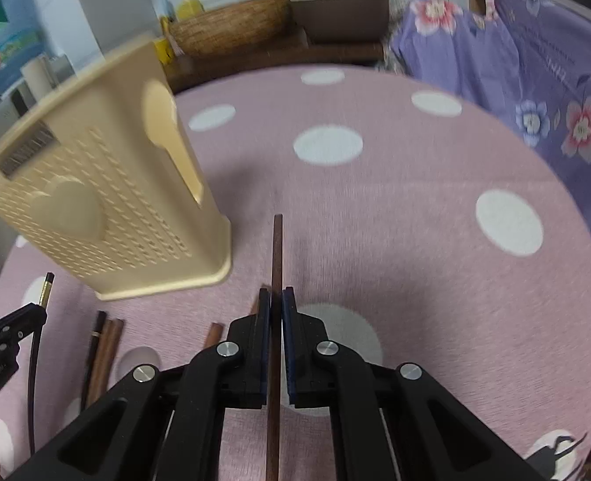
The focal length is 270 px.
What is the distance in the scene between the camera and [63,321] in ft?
0.589

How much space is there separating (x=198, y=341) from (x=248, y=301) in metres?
0.043

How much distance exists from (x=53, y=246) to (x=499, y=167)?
0.388 m

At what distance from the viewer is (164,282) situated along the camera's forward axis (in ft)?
0.596

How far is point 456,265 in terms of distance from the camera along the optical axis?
0.536ft

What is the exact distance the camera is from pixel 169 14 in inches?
27.68

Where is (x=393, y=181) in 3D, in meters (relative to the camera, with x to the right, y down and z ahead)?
(0.085, -0.049, 0.218)

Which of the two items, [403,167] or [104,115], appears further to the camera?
[403,167]

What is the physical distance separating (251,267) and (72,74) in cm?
99.3

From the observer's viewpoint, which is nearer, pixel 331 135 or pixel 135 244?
pixel 135 244

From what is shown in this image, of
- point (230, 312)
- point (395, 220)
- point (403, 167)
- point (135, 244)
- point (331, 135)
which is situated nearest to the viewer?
point (135, 244)

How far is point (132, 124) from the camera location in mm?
86

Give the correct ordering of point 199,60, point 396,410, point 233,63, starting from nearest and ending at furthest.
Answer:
point 396,410
point 233,63
point 199,60

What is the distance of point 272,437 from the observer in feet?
0.302

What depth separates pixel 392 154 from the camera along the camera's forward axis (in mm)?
238

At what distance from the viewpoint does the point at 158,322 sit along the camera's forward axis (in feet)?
0.565

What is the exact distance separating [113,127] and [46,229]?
0.096 m

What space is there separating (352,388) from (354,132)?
26.1 centimetres

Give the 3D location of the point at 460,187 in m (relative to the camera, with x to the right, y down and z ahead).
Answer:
(0.146, -0.044, 0.202)

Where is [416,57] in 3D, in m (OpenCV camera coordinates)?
(0.283, -0.402, 0.462)

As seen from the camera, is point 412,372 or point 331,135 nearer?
point 412,372

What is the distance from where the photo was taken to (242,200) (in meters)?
0.232

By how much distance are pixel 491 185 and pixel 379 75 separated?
0.266 meters
